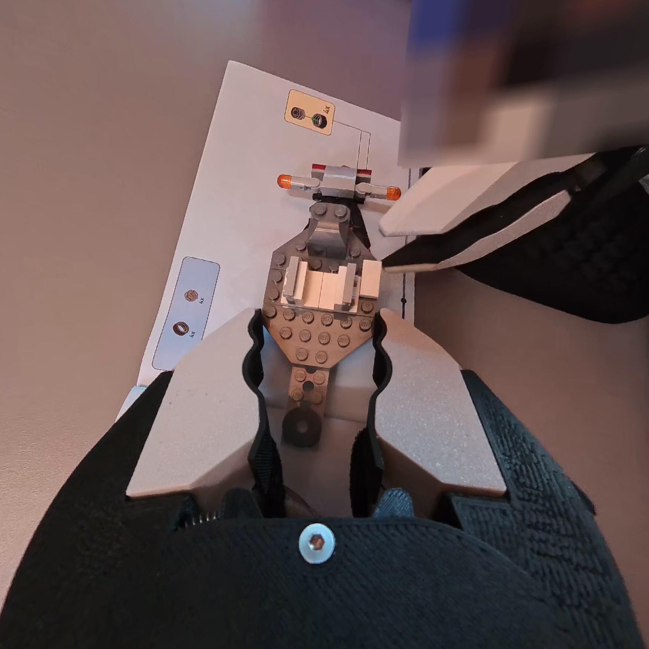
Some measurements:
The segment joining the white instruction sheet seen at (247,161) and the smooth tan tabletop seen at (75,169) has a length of 8.0 centimeters.
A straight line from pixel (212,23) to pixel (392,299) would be 19.8 centimeters long.
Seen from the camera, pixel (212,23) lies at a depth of 18.8 centimeters.
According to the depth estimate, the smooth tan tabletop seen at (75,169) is 14.2 centimeters from the camera.
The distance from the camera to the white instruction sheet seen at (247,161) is 16.9 centimeters.
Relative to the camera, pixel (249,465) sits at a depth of 6.8 centimeters.
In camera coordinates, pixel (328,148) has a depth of 18.6 centimeters.
